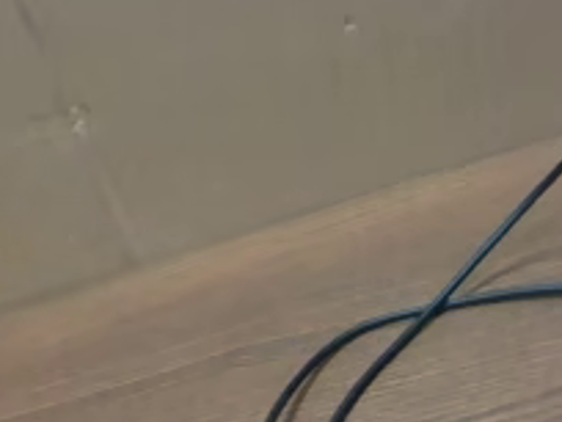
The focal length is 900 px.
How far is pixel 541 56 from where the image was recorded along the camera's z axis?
1.982ft

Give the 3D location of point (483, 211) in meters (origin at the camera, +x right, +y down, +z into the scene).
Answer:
(0.118, 0.001, 0.559)

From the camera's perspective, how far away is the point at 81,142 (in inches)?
24.44

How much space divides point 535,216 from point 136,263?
0.280 m

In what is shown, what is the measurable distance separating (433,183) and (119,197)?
0.215 m

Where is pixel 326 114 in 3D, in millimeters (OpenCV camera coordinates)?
(27, -63, 615)

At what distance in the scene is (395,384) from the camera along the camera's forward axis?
1.403 ft

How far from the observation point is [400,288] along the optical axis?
1.667 ft

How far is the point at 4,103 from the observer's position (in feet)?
2.002

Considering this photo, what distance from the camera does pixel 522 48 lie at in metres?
0.602

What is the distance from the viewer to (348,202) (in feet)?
2.072

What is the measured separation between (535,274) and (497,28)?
0.189 metres

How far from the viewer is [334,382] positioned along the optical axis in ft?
1.459

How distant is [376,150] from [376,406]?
24.5 centimetres

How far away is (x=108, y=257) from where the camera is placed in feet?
2.141

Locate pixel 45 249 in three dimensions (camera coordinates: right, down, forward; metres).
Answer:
(-0.176, 0.029, 0.649)
